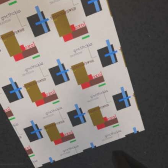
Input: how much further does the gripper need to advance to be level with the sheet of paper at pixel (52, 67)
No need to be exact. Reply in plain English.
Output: Approximately 19 cm.
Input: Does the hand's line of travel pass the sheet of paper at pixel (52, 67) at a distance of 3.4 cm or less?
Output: Yes.
